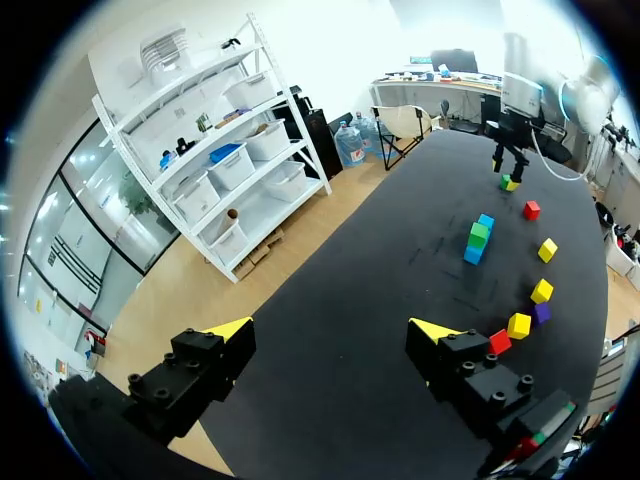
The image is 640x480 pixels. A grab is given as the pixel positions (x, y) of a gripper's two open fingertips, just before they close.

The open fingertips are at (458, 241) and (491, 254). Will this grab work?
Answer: Yes

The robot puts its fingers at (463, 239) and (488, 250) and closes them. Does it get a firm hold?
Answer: Yes

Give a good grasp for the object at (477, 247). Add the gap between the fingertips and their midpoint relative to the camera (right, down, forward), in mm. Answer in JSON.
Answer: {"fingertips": [[462, 239], [488, 249]], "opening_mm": 53, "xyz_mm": [256, 0, 305]}

